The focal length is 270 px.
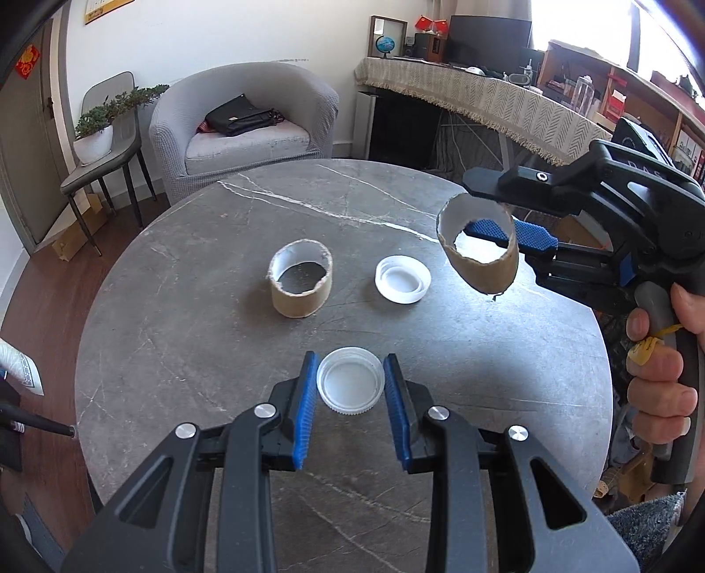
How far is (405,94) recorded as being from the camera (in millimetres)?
1003

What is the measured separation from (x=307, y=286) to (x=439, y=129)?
168.7cm

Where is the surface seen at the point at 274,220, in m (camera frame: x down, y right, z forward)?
(-0.068, -0.072, 0.244)

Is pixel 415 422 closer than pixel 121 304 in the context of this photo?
Yes

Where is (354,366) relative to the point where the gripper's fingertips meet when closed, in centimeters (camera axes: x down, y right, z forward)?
(0.1, 0.3, -0.3)

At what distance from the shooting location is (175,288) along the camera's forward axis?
181 millimetres

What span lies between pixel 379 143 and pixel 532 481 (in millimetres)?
1602

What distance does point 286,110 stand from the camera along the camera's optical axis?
38.64 inches

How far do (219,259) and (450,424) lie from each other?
8.01 inches

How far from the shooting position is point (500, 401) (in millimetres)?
143

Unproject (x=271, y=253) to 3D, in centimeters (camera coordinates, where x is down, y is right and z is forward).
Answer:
(-3.1, -6.4, 21.4)

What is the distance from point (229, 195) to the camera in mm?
272

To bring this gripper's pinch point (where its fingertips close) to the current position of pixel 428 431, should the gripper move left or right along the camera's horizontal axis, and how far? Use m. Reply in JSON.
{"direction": "right", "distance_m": 0.024}

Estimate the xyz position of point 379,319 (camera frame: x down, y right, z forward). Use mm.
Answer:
(18, 19, 180)

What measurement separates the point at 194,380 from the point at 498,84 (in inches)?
40.48

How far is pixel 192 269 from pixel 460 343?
0.212 meters

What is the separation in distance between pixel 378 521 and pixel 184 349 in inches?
6.01

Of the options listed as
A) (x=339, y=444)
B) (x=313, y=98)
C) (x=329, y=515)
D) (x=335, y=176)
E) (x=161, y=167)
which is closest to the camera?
(x=329, y=515)

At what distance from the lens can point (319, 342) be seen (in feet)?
0.540

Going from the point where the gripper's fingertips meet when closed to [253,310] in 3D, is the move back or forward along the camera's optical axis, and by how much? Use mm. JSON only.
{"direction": "forward", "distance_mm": 45}

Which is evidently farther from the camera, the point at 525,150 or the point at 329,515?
the point at 525,150

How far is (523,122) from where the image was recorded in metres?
0.573

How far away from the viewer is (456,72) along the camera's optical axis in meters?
0.707

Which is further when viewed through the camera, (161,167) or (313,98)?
(313,98)

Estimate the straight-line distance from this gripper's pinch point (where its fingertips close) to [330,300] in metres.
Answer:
0.065

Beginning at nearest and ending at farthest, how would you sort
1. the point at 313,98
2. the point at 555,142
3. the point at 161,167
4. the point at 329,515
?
1. the point at 329,515
2. the point at 555,142
3. the point at 161,167
4. the point at 313,98

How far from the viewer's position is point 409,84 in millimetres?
954
